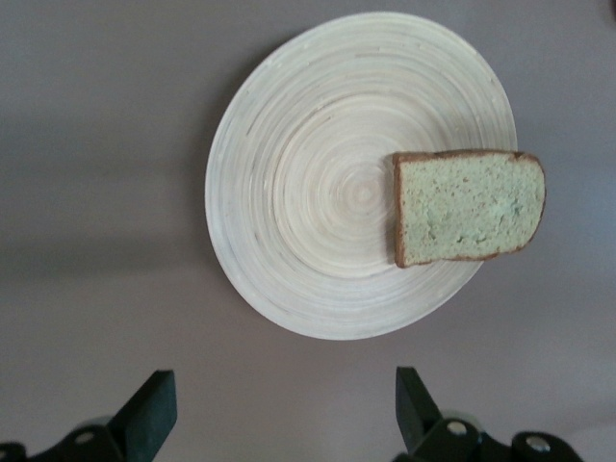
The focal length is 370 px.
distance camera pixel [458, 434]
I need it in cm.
10.1 centimetres.

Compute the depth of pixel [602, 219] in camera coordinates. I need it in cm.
47.6 centimetres.

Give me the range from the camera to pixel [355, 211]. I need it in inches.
14.5 inches.

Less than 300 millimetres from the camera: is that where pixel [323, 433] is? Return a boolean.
False

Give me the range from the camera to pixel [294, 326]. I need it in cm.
37.6 centimetres.

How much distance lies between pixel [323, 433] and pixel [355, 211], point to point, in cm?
29.8 centimetres.

